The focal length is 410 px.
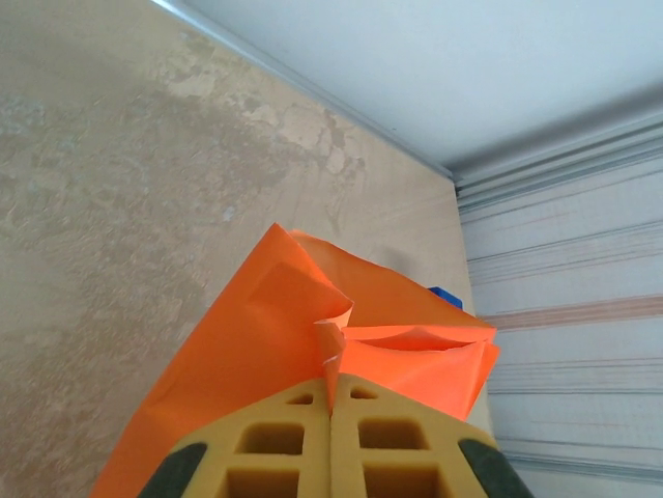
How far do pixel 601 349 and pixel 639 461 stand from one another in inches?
6.06

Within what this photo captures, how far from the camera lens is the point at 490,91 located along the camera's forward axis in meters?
0.584

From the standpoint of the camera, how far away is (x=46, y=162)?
0.230 metres

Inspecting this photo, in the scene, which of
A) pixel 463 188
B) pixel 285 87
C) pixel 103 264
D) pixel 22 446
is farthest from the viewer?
pixel 463 188

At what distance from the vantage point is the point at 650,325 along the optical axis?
576 millimetres

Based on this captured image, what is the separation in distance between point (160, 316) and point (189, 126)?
0.484ft

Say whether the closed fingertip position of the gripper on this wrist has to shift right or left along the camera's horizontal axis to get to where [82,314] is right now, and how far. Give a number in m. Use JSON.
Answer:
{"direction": "left", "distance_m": 0.139}

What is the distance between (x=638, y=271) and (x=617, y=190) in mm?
128

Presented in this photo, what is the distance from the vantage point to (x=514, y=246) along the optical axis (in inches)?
28.05

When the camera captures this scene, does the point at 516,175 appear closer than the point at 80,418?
No

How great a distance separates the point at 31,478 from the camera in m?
0.194

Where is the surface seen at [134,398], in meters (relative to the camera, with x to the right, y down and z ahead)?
(-0.115, 0.090, 0.238)

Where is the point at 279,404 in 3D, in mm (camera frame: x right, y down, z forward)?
(-9, 30, 77)

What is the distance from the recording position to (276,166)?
37.6 centimetres

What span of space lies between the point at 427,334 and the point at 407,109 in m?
0.540

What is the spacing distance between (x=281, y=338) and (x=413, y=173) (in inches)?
20.92

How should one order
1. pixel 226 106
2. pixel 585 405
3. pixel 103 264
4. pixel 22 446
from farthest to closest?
pixel 585 405
pixel 226 106
pixel 103 264
pixel 22 446

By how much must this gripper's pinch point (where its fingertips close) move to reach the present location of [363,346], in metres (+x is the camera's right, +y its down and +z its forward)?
(0.010, -0.005, 0.025)

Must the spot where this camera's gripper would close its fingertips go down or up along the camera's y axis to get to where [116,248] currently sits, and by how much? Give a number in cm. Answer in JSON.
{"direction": "up", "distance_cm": 3.3}

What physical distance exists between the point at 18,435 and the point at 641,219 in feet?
2.475

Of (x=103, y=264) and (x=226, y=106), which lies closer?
(x=103, y=264)

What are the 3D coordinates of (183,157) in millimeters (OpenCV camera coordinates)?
(-108, -67, 302)

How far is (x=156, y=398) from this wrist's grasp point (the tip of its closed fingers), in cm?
4.8

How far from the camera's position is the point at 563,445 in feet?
2.046

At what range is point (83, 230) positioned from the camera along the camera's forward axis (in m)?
0.237

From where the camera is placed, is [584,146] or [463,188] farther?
[463,188]

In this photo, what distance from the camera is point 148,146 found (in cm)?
28.1
